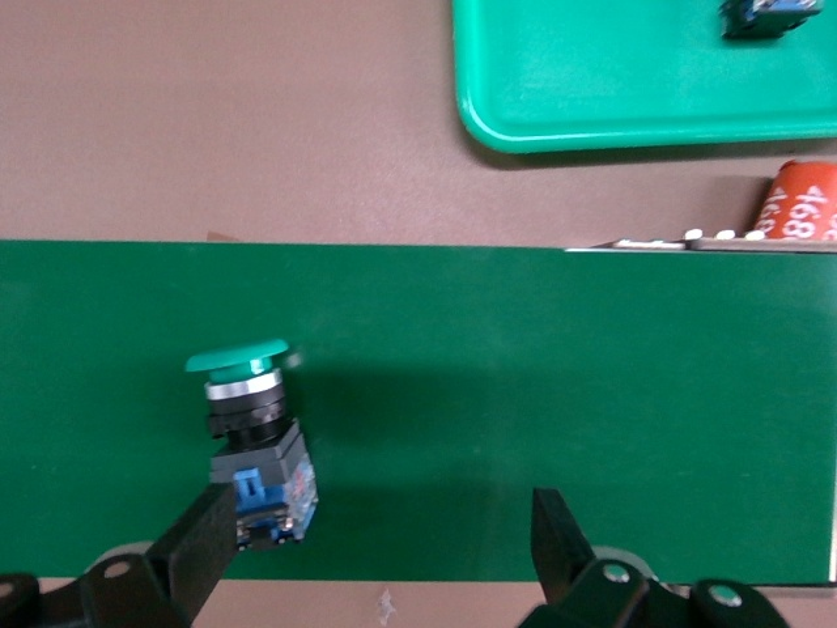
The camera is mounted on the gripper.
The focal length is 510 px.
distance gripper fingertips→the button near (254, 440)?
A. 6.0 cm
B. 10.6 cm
A.
